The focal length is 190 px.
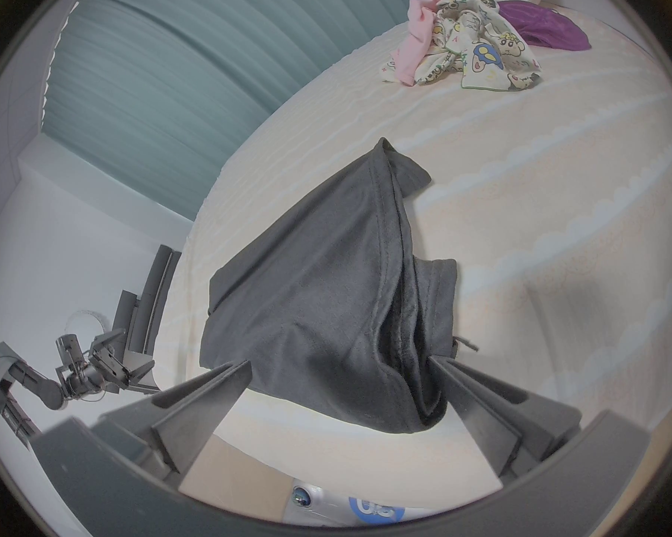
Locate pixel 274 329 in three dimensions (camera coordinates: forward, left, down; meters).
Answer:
(0.151, 0.050, 0.050)

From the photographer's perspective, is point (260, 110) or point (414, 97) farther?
point (260, 110)

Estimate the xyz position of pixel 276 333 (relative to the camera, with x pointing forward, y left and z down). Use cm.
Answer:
(14.8, 4.8, 5.2)

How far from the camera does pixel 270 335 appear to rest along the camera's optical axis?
0.493ft

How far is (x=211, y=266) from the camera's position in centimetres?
40.8

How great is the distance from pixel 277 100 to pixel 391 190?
160.3 cm

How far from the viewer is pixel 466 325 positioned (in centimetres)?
9.8

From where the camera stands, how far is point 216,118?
1151 mm

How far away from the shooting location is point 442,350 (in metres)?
0.092

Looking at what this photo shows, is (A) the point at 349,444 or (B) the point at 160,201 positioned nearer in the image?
(A) the point at 349,444

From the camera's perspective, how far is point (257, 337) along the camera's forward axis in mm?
161

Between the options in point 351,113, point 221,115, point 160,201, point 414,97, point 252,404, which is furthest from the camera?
point 160,201

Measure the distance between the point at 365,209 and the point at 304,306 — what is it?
90 mm

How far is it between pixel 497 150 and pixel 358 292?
0.168 metres

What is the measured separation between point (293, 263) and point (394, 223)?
0.094 m

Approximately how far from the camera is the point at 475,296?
3.96 inches

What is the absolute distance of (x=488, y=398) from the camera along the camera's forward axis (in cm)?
4.6

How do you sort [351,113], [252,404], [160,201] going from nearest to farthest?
[252,404] < [351,113] < [160,201]

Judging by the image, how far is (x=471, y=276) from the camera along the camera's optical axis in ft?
0.348

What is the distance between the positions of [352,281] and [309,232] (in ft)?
0.234

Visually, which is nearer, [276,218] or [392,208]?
[392,208]

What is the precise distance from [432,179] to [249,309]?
0.709 feet

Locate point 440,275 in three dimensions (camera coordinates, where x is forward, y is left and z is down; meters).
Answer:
(0.110, -0.065, 0.004)
